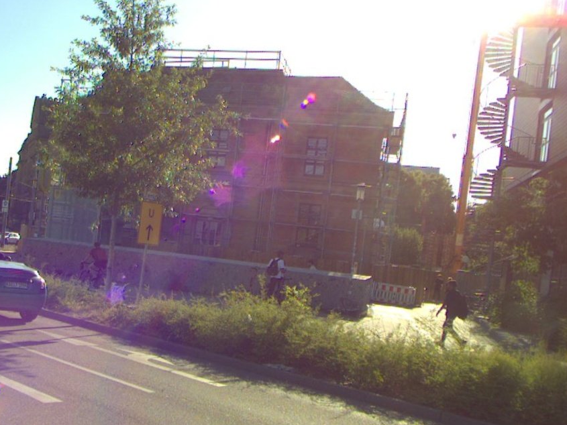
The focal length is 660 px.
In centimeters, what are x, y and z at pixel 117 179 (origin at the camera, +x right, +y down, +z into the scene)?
(-341, -67, 1332)

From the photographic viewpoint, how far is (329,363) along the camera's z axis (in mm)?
10197

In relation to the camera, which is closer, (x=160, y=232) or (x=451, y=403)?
(x=451, y=403)

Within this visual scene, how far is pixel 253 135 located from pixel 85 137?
29.0 m

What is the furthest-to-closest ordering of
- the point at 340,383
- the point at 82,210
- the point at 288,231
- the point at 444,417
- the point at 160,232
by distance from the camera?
1. the point at 288,231
2. the point at 82,210
3. the point at 160,232
4. the point at 340,383
5. the point at 444,417

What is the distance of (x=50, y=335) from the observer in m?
11.1

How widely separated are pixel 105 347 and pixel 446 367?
17.2 feet

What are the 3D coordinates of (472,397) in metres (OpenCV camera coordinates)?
(2.30, 2.24, 8.80)

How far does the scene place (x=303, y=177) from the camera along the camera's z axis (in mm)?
42804

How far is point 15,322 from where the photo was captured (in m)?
12.2

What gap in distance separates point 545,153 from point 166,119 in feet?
93.4

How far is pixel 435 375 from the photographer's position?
9394 millimetres

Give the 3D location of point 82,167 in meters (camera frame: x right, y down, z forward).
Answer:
(-4.31, -0.97, 13.82)

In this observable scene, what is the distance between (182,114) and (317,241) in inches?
1136

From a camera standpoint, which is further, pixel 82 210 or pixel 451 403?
pixel 82 210

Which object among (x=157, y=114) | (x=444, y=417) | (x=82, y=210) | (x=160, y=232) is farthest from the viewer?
(x=82, y=210)

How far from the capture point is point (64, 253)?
2637cm

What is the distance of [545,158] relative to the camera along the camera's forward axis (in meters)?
38.0

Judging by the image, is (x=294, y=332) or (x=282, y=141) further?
(x=282, y=141)

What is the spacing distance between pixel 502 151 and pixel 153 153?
28.0 meters

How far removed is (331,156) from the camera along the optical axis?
42.6m

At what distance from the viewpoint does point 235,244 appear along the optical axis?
42.2 metres

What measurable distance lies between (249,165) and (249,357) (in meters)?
32.1
